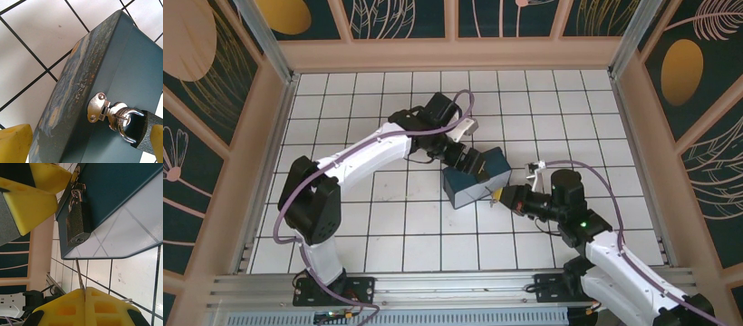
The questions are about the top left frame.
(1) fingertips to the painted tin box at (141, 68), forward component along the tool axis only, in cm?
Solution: 4.3 cm forward.
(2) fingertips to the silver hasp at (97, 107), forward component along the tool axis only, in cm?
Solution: 1.0 cm forward.
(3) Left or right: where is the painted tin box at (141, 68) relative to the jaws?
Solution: Right, no doubt.
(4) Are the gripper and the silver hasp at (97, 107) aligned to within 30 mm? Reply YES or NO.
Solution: YES
